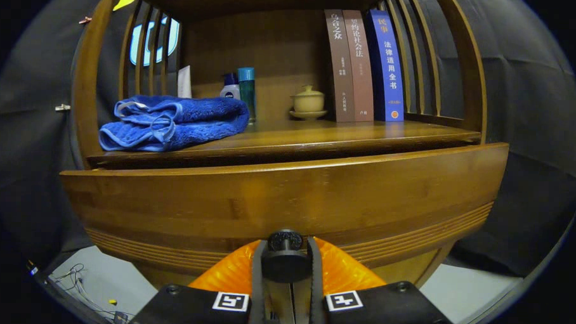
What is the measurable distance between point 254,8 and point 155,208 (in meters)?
0.576

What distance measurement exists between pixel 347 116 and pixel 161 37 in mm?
479

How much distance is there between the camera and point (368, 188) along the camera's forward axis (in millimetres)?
142

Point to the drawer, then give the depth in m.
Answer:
(285,197), 0.140 m

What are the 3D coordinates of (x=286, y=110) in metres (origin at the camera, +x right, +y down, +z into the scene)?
(-0.004, -0.148, 0.510)

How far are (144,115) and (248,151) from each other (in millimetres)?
160

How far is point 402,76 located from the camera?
13.70 inches

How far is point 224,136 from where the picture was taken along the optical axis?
257 mm

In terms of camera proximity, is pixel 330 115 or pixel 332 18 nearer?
pixel 332 18

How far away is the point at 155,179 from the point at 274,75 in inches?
17.43

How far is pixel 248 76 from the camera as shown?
0.401 meters

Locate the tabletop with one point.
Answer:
[322, 136]

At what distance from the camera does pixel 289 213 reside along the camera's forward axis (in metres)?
0.144

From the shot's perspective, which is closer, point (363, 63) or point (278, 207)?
point (278, 207)

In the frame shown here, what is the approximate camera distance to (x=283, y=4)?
1.269 feet

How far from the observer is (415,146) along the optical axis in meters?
0.189

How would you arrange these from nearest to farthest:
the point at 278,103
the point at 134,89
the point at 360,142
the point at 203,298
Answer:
the point at 203,298
the point at 360,142
the point at 134,89
the point at 278,103

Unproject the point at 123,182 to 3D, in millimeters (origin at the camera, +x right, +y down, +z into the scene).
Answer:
(-138, 22, 133)

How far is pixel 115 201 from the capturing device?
13.8 cm
